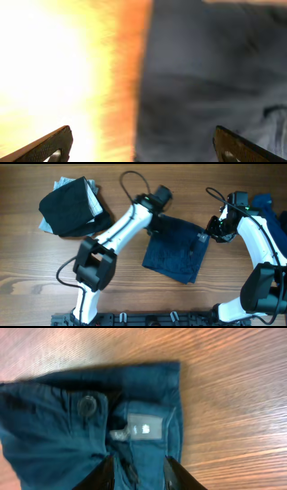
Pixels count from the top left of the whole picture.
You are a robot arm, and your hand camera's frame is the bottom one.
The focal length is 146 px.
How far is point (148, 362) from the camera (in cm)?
15.9
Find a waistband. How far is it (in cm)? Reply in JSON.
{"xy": [148, 458], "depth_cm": 18.0}
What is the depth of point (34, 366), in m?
0.200
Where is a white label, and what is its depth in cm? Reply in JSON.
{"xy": [144, 428], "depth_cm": 16.7}
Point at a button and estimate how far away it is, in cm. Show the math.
Pixel: (86, 405)
Edges: (87, 395), (87, 417)
Apparent span = 417 - 395 = 22 px
Actual span ≈ 2.8 cm
Distance = focal length × actual span / apparent span = 146 × 2.8 / 22 = 18.6 cm
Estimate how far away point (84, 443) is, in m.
0.196
